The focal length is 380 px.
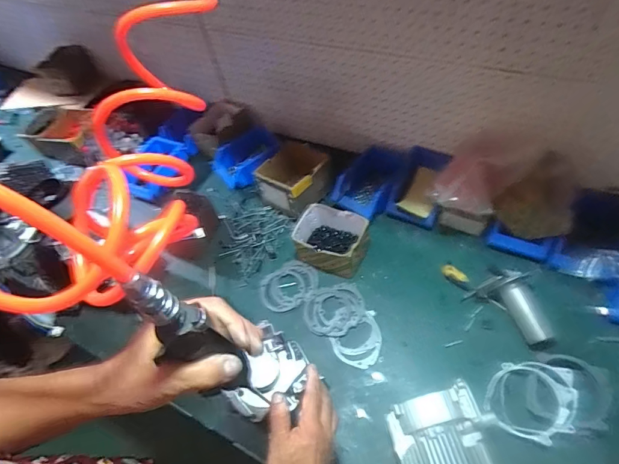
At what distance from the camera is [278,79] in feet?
3.312

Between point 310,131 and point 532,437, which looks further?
point 310,131

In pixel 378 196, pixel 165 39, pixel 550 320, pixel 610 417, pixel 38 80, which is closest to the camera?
pixel 610 417

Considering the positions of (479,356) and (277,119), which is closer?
(479,356)

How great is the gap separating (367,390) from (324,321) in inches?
6.46

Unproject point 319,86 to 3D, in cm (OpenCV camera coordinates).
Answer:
(2.6, -37.2, 96.2)

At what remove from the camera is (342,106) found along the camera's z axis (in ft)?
3.184

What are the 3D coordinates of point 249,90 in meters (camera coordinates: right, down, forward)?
(-0.168, -0.404, 1.079)

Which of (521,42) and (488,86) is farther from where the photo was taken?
(488,86)

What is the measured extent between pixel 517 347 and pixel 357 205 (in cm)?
46.4

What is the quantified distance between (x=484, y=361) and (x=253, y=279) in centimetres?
51.5

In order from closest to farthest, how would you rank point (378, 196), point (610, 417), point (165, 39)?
point (610, 417)
point (378, 196)
point (165, 39)

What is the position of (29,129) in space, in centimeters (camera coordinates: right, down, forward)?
(-92.9, -34.2, 129.9)

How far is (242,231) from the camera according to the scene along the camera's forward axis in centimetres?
96.9

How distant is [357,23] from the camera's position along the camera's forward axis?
2.507 feet

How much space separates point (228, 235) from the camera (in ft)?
3.205

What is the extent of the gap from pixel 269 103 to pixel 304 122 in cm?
11.3

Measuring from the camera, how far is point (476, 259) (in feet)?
2.678

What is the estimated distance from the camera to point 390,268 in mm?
850

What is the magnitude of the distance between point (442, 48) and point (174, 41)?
75.0 cm

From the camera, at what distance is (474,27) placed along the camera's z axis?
0.656m

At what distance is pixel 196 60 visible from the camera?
110.1cm

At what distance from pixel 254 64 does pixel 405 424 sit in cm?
90.7
